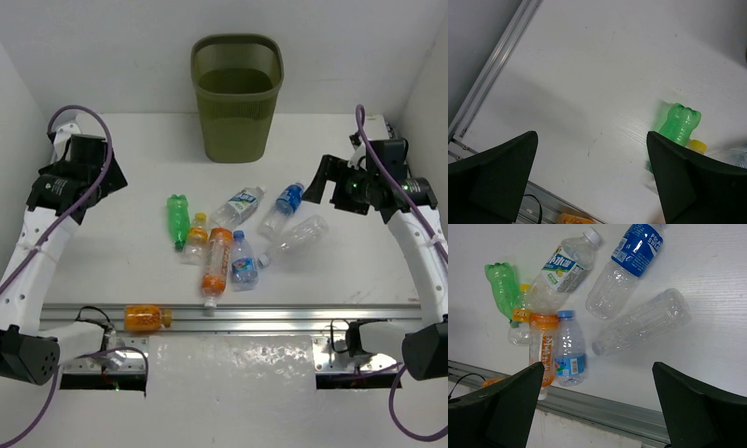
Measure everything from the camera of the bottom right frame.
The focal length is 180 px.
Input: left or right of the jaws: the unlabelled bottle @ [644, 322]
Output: right
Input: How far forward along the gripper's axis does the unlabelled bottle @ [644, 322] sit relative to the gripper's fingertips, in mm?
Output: 177
